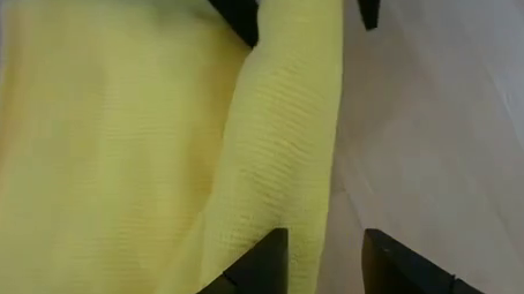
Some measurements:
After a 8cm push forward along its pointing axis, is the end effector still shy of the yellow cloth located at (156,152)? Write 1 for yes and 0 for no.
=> 0
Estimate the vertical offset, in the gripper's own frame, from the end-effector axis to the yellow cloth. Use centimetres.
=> Up by 1.7cm.
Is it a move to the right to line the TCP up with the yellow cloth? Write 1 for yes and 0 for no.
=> 0
